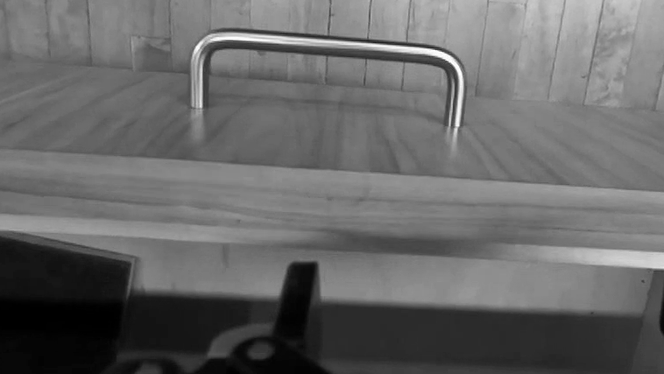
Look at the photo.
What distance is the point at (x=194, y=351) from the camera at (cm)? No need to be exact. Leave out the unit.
32

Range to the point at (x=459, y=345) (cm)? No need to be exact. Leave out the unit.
33

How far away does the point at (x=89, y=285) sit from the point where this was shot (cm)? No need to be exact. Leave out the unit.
31

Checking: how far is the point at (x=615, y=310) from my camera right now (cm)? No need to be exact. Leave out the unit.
32

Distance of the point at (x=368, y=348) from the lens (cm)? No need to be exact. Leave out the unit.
33

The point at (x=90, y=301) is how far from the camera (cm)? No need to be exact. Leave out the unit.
31

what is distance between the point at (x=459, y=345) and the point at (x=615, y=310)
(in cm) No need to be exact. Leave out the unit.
8

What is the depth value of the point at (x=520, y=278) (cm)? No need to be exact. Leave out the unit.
32

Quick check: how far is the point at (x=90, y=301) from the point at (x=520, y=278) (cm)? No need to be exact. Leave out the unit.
21

